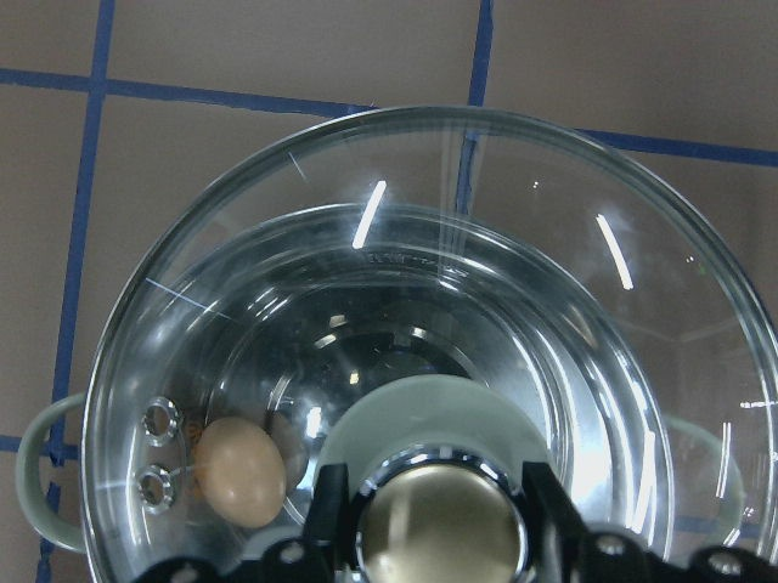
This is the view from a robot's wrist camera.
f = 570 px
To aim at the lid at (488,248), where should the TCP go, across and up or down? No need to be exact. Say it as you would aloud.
Twenty-six millimetres to the right; sixty-seven millimetres up
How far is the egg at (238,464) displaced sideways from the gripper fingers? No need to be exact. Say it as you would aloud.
Seventy-four millimetres to the left
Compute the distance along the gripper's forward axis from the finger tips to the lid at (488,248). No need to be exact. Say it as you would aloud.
Seventy millimetres
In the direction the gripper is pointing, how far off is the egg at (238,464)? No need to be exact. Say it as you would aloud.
Sixty-eight millimetres
